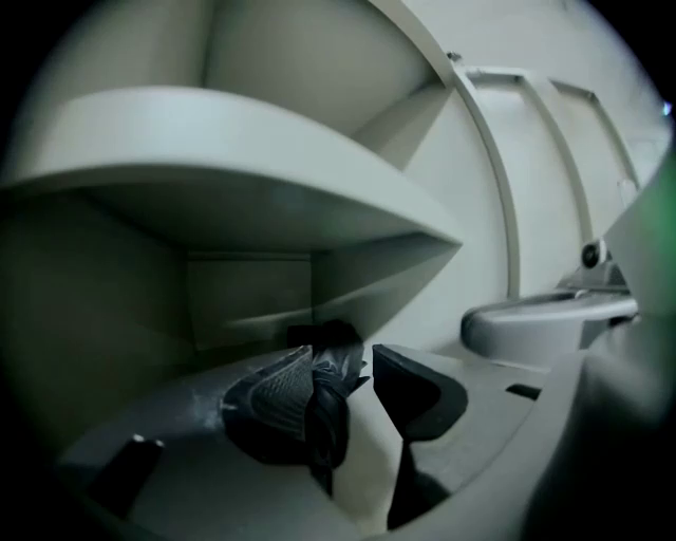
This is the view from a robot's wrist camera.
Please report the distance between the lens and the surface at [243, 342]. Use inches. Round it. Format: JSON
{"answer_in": 13}

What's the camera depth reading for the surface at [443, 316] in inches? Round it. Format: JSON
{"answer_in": 7}

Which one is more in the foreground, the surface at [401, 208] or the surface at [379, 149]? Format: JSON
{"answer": "surface at [401, 208]"}

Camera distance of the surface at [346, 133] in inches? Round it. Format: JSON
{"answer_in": 11}

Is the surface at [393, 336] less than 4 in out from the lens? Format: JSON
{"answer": false}

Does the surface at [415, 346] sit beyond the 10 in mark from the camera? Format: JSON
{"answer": false}

